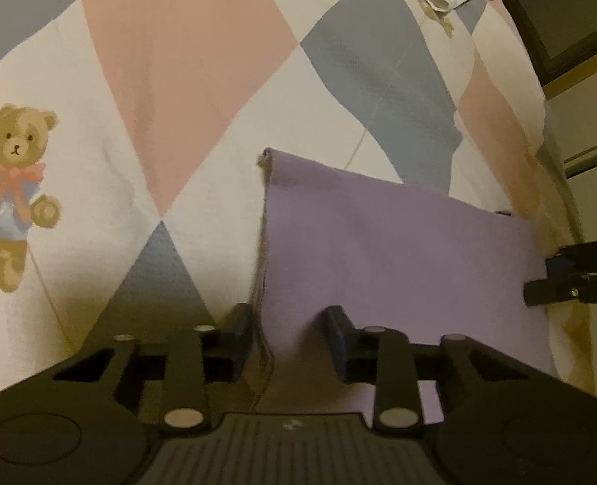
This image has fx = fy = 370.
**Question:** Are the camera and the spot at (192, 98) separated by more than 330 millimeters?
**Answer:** no

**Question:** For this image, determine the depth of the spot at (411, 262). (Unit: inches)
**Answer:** approximately 7.1 inches

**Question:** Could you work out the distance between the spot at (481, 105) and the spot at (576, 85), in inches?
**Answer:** approximately 46.5 inches

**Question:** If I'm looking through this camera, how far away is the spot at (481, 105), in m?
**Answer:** approximately 0.263 meters

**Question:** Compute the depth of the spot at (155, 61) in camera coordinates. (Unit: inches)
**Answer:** approximately 6.1 inches

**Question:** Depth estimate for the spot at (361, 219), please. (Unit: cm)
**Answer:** approximately 17.2 centimeters

